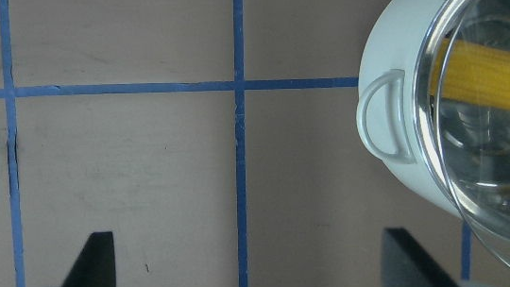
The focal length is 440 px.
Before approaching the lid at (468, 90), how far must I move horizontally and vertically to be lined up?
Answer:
207 millimeters to the right; 29 millimeters up
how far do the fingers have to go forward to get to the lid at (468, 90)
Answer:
213 millimeters
